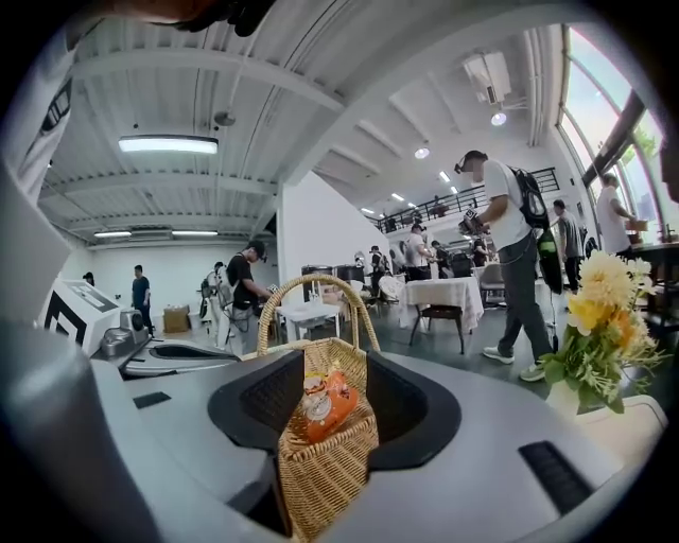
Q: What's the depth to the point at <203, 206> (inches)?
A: 105.2 in
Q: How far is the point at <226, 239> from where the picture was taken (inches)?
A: 157.5 in
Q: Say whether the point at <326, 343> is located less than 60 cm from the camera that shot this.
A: yep
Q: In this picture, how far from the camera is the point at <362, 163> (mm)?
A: 5555 mm
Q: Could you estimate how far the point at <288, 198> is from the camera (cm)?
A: 225.0 cm
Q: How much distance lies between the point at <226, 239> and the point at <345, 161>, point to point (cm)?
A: 503.1 cm
